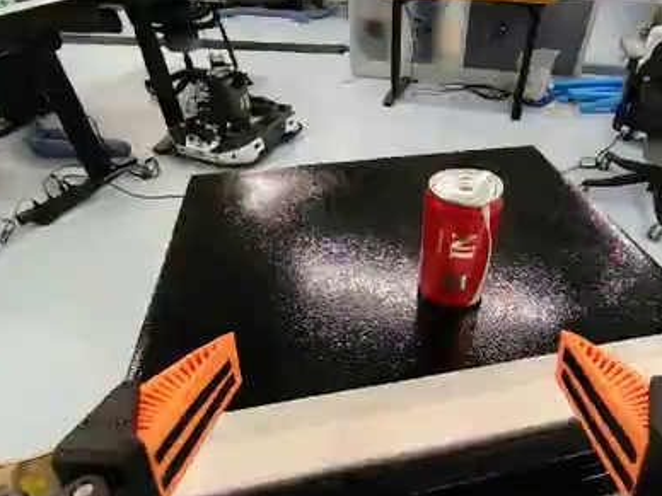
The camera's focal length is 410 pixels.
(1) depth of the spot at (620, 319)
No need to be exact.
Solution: 0.3 metres
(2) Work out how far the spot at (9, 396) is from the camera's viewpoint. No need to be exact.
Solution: 1.3 metres
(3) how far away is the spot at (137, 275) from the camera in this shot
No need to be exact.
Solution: 1.7 metres
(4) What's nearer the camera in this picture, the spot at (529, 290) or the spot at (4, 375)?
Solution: the spot at (529, 290)
